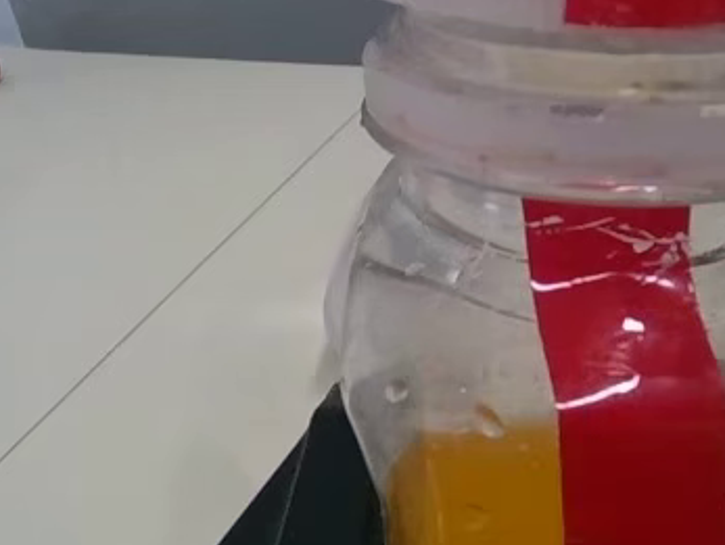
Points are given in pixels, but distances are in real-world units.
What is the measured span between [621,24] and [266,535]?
47mm

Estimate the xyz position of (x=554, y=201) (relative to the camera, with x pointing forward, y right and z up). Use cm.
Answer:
(6.1, 1.4, 0.5)

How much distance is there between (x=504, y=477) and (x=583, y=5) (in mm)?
33

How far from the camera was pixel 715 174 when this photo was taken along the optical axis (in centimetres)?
5.8

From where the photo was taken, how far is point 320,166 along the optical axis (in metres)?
0.479

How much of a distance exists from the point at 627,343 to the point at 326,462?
2.8 cm

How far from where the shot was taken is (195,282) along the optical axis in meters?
0.377

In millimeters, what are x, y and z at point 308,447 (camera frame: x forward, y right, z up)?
(73, -5, -15)

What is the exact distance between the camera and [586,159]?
5.9 centimetres

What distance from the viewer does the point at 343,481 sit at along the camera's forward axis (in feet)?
0.225

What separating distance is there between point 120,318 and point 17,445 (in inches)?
3.03

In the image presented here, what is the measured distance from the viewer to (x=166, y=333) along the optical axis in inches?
13.51

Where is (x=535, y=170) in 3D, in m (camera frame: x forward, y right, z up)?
(0.060, 0.013, 0.008)

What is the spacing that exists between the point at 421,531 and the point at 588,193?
1.10 inches

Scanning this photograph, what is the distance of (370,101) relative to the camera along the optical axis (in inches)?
2.74

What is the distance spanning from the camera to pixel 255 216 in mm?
429

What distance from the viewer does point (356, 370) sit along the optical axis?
6.9 cm
